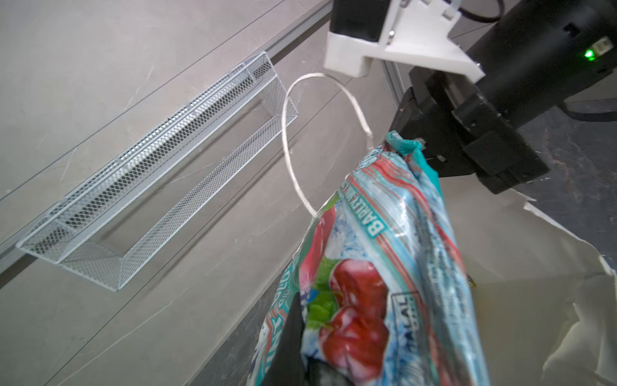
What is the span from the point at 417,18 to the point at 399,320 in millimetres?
139

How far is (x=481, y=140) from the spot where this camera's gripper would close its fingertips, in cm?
12.1

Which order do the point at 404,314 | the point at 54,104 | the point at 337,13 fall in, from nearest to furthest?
the point at 404,314, the point at 337,13, the point at 54,104

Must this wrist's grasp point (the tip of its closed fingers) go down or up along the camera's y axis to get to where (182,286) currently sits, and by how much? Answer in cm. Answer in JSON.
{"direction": "down", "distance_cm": 17.0}

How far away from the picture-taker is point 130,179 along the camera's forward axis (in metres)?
0.391

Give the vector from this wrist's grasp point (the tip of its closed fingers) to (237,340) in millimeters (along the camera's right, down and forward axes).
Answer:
(-164, 296, 413)

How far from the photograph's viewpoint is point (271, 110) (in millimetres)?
539

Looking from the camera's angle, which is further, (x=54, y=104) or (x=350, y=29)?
(x=54, y=104)

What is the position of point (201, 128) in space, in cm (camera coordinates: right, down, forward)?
(-21.7, -10.1, 43.7)

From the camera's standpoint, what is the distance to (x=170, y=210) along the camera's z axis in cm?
45.8

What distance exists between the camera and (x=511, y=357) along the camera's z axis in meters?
0.263

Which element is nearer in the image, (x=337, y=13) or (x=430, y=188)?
(x=430, y=188)

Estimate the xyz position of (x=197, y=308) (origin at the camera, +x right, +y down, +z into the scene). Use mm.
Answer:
(-264, 282, 514)

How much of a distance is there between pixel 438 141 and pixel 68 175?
0.546 metres

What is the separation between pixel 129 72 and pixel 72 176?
196 millimetres

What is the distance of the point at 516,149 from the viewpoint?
114mm

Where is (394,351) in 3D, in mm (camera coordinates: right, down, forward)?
(24, 44, 60)

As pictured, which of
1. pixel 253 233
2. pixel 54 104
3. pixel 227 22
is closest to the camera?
pixel 54 104

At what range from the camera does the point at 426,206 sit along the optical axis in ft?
0.248

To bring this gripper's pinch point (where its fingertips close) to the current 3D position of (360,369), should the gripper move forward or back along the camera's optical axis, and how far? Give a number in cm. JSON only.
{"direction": "back", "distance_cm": 3.6}

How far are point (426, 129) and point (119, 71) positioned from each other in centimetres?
50.4

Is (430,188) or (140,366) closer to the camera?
(430,188)

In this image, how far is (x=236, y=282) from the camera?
0.556m

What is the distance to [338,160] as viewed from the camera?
684 millimetres

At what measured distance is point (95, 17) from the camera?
361mm

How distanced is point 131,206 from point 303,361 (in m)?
0.503

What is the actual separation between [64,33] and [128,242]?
346 mm
